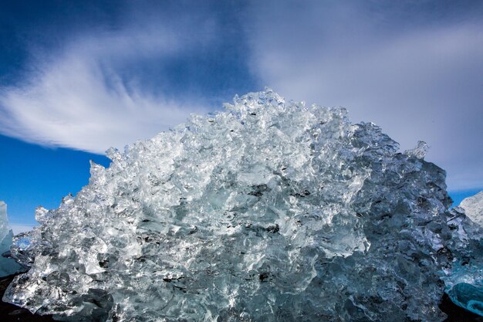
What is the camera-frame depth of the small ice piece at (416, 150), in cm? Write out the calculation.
Edge pixels: (404, 151), (427, 151)
Physical size parallel to the image plane ≈ 32.2 cm
Apparent size = 427 − 404 = 23 px
Focal length ≈ 320 px
Depth = focal length × physical size ÷ apparent size = 320 × 32.2 ÷ 23 = 448.0 cm
